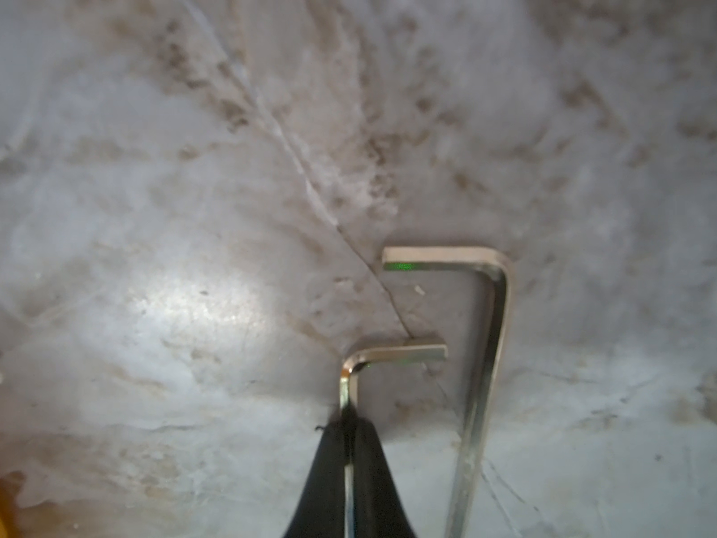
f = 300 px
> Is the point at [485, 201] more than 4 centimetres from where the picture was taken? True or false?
True
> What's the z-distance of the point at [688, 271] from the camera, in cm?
About 7.6 centimetres
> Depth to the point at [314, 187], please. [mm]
About 65 millimetres
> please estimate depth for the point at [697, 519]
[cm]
About 12.0 centimetres
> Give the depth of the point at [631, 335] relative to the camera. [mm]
About 83 millimetres
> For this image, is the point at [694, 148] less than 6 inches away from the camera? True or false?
True
